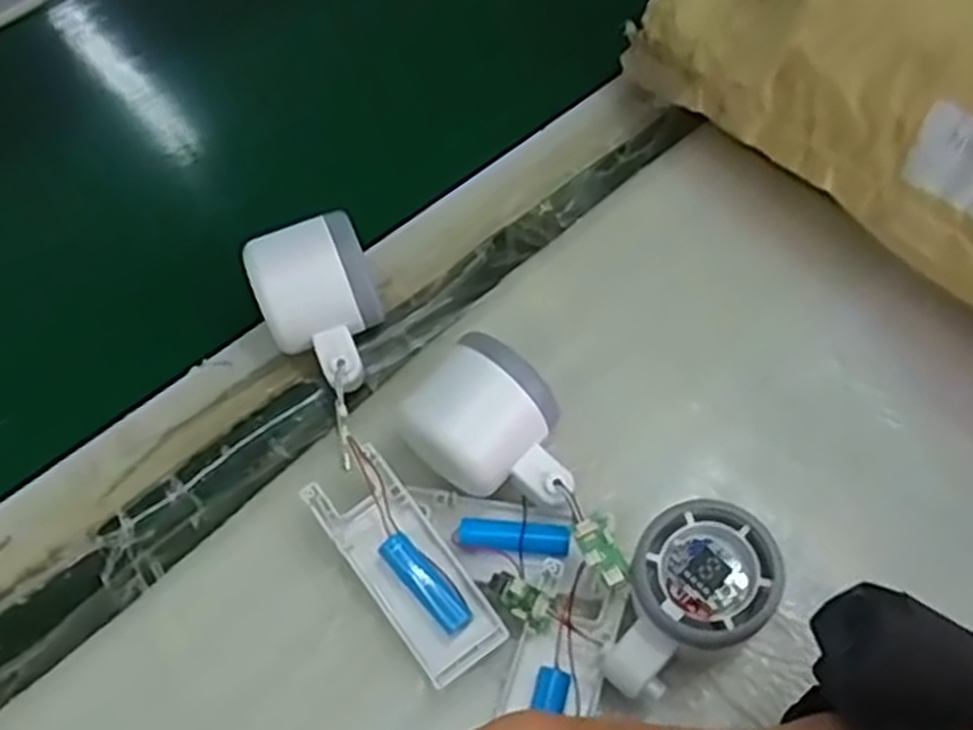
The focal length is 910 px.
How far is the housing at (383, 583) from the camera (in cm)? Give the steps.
Edge pixels: (314, 482), (455, 680)
Physical size ≈ 10.7 cm
Size in pixels = √((455 - 314)² + (680 - 482)²) = 243 px
Distance from the camera = focal length · physical size / size in pixels = 910 · 10.7 / 243 = 40.1 cm
